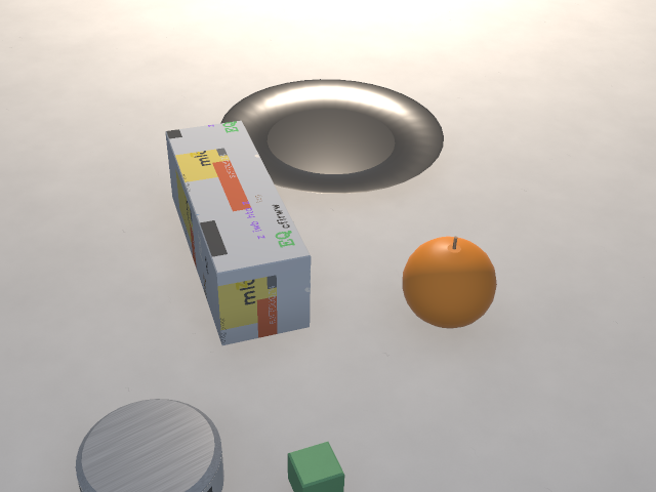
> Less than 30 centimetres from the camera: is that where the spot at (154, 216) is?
no
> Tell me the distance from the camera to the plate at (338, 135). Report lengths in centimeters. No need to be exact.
The camera is 84 centimetres from the plate at (338, 135).
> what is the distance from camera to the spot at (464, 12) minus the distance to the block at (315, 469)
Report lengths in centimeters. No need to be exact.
Roughly 62 centimetres farther from the camera.
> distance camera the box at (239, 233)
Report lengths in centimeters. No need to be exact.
Estimated at 60 centimetres.
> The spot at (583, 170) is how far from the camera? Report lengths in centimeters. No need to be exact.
Roughly 81 centimetres from the viewpoint.
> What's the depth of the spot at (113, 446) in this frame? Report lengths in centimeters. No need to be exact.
The camera is 49 centimetres from the spot at (113, 446).
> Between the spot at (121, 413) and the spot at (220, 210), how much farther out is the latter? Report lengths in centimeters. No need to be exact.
11 centimetres, approximately.
